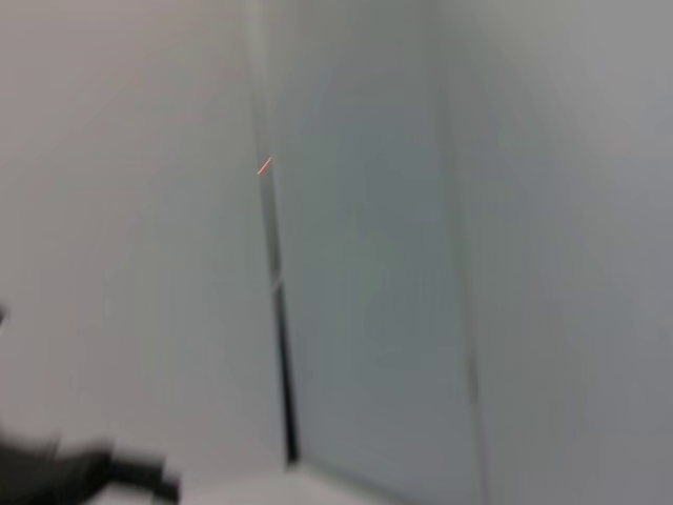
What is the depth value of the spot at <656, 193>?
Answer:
52 cm
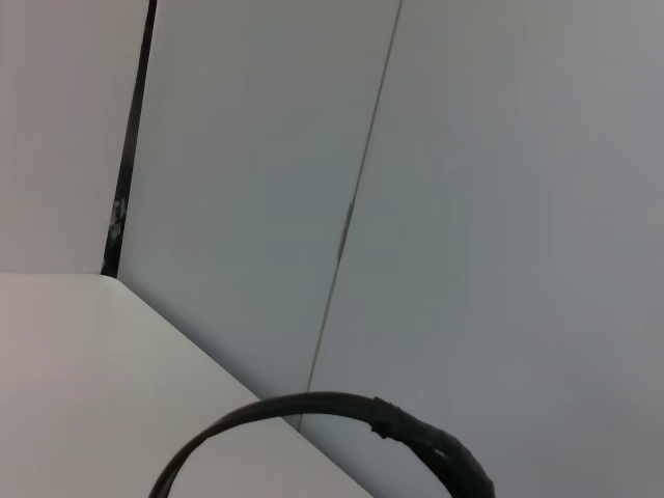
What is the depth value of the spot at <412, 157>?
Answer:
46 cm
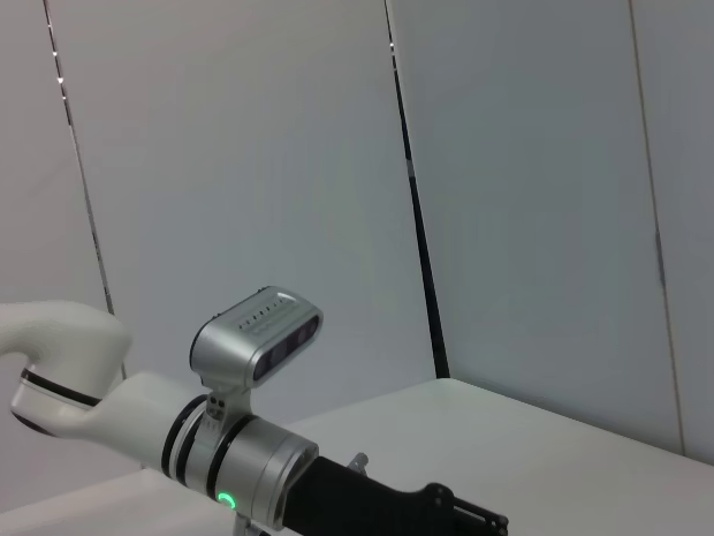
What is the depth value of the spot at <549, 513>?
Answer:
56 cm
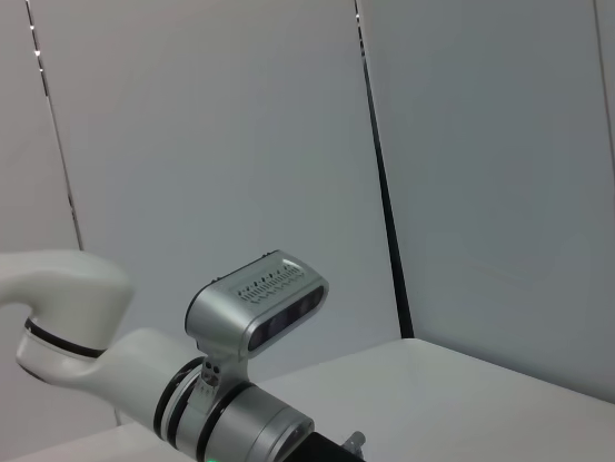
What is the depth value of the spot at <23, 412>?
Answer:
77 cm
